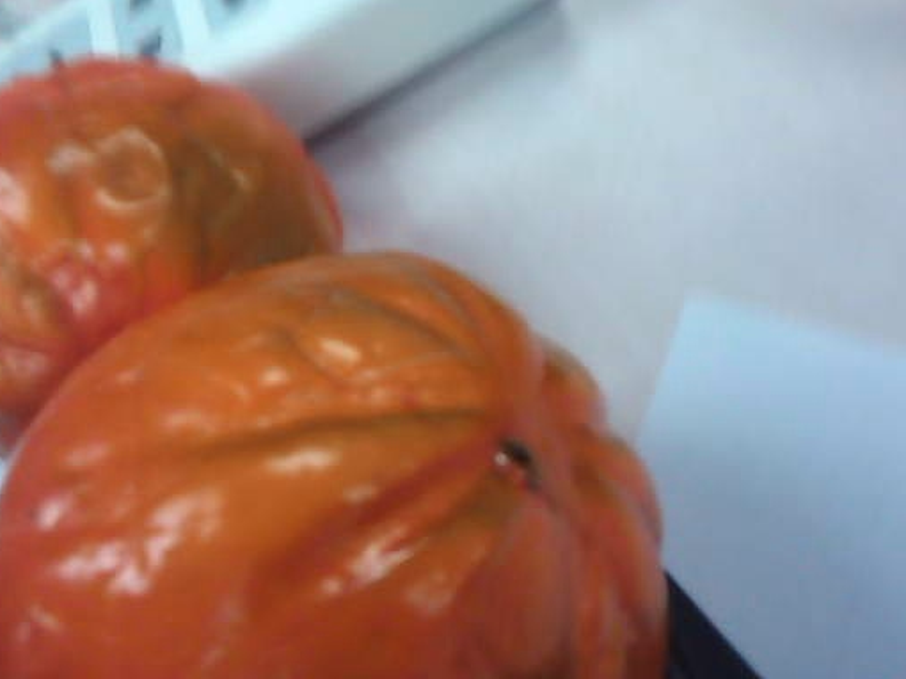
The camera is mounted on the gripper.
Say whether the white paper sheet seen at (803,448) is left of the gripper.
no

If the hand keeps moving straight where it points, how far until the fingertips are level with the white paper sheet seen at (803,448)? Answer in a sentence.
Only counting the approach direction, the white paper sheet seen at (803,448) is forward of the fingertip plane by 3.4 centimetres.

